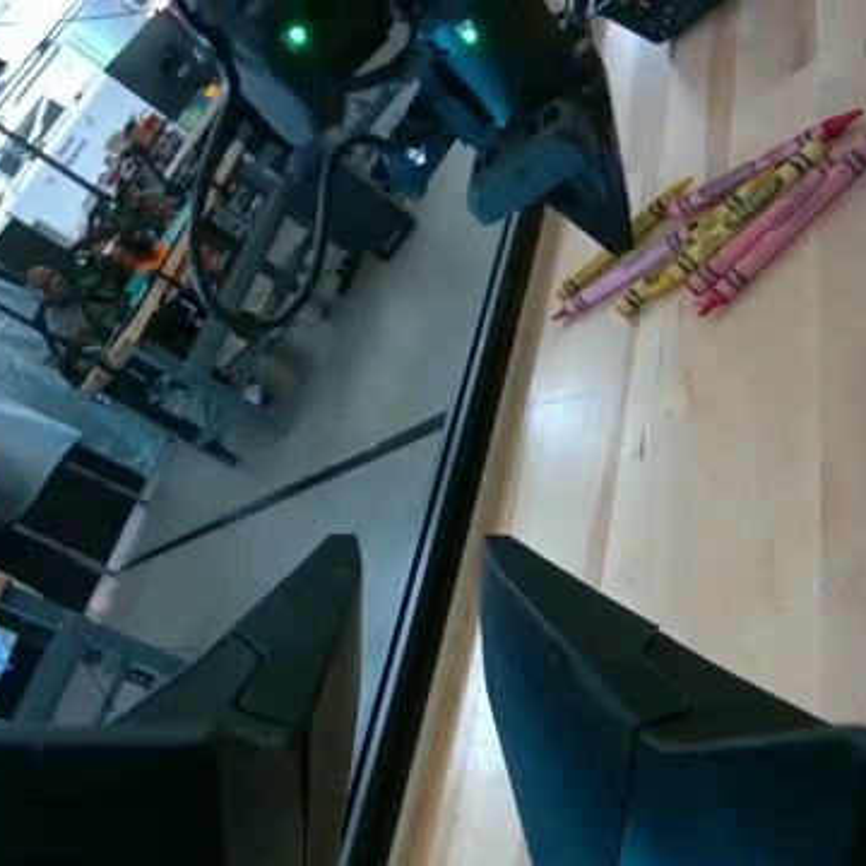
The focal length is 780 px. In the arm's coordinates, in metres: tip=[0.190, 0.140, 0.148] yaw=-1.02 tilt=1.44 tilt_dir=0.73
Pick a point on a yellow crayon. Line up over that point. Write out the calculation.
Yellow crayon: pixel (766, 188)
Going straight down, the gripper lands: right of the image
Offset right in the image ≈ 0.090 m (measured parallel to the ground, though from here the point appears left of the landing spot)
Offset up in the image ≈ 0.270 m
Image right, in the arm's axes = (cos(yaw), sin(yaw)) = (cos(-1.02), sin(-1.02)) = (0.523, -0.852)
Image up, in the arm's axes = (-sin(yaw), cos(yaw)) = (0.852, 0.523)
Move = offset right · image right + offset up · image up = 0.090 · (0.523, -0.852) + 0.270 · (0.852, 0.523) = (0.277, 0.065) m
New position = tip + move = (0.190, 0.140) + (0.277, 0.065) = (0.467, 0.205) m
Distance to move = √(0.277² + 0.065²) = 0.285 m
Lined up to begin with (within 0.02 m)? 0.285 ≥ 0.02, so no
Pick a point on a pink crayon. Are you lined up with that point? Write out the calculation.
Pink crayon: pixel (701, 280)
Going straight down, the gripper lands: right of the image
Offset right in the image ≈ 0.044 m (measured parallel to the ground, though from here the point appears left of the landing spot)
Offset up in the image ≈ 0.255 m
Image right, in the arm's axes = (cos(yaw), sin(yaw)) = (cos(-1.02), sin(-1.02)) = (0.523, -0.852)
Image up, in the arm's axes = (-sin(yaw), cos(yaw)) = (0.852, 0.523)
Move = offset right · image right + offset up · image up = 0.044 · (0.523, -0.852) + 0.255 · (0.852, 0.523) = (0.240, 0.096) m
New position = tip + move = (0.190, 0.140) + (0.240, 0.096) = (0.430, 0.236) m
Distance to move = √(0.240² + 0.096²) = 0.258 m
Lined up (within 0.02 m)? 0.258 ≥ 0.02, so no
